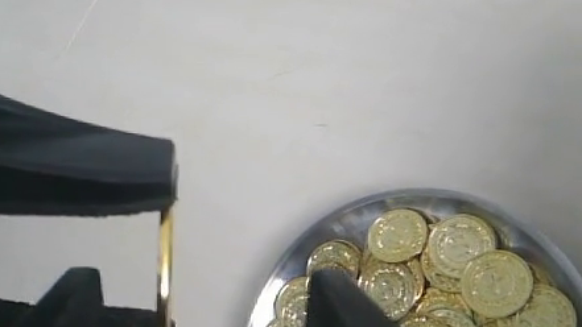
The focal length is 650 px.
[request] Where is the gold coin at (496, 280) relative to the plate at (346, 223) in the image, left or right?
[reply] Right
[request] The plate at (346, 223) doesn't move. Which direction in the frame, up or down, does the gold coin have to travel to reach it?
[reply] Up
